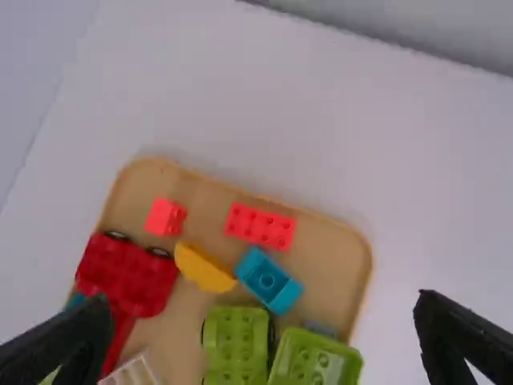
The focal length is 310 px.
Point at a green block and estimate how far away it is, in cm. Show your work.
Position in the image: (316, 361)
Opposite edges: (275, 356), (361, 356)
Size in pixels = 361 - 275 = 86 px
True size ~ 6.6 cm
Depth = focal length * true size / size in pixels = 310 * 6.6 / 86 = 23.8 cm
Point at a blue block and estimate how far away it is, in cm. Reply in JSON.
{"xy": [269, 281], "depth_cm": 28.2}
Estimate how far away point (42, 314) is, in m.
0.331
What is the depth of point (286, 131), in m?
0.323
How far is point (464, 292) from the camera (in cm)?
27.8
